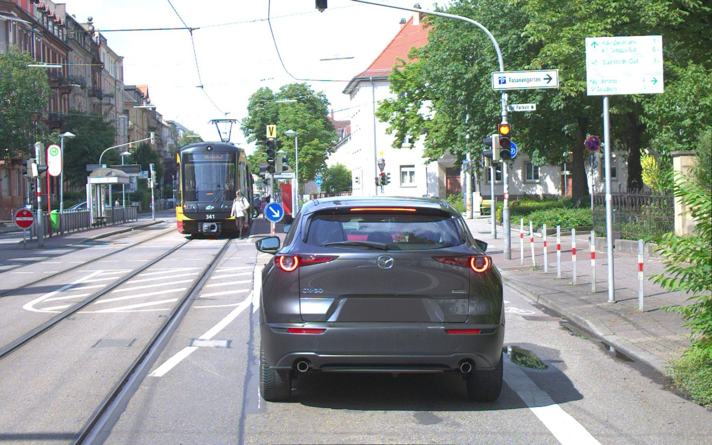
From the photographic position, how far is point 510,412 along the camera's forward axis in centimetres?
920

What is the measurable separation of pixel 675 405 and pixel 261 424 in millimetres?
3396

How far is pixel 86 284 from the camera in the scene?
2249cm

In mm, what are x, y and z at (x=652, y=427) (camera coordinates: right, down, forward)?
(2071, 1441, 8792)

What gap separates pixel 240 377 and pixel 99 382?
120 cm

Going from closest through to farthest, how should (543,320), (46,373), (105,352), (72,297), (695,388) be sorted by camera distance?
(695,388) → (46,373) → (105,352) → (543,320) → (72,297)

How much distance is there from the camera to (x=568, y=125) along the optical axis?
5040cm

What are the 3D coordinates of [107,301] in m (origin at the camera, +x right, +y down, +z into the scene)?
(-3.59, 1.21, 18.54)

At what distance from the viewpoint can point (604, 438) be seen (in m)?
8.44

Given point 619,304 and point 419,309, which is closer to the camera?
point 419,309

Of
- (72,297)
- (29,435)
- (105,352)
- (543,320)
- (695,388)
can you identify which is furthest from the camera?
(72,297)

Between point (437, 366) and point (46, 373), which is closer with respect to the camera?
point (437, 366)

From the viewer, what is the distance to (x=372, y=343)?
874 centimetres

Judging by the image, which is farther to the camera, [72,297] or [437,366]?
[72,297]

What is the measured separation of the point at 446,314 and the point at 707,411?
7.32ft

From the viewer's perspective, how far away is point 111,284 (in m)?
22.1

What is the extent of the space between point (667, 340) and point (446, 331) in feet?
19.6

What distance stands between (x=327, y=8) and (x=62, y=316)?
1363 cm

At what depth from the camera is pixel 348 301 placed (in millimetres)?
8793

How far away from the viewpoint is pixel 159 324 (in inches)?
593

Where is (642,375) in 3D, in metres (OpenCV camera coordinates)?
(2.62, 1.42, 11.55)

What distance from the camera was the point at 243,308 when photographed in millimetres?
17419

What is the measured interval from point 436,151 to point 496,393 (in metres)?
69.3
